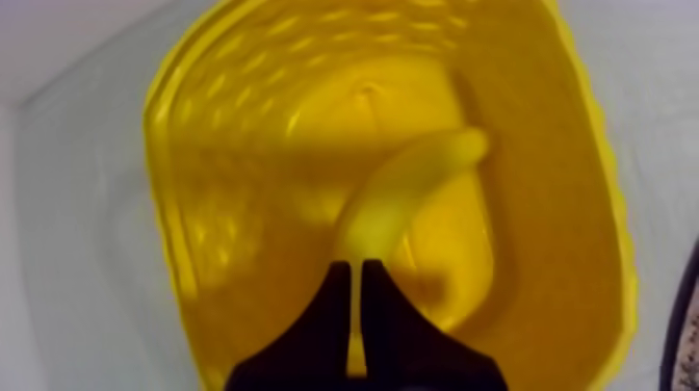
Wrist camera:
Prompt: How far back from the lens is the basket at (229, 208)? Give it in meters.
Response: 0.226 meters

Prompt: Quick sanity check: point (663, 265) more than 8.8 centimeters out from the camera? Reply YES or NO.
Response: YES

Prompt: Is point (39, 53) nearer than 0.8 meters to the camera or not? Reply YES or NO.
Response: YES

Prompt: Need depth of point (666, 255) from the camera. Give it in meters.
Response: 0.220 meters

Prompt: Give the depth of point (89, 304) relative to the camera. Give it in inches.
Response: 12.8 inches

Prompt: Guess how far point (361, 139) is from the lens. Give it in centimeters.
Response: 25.0 centimeters

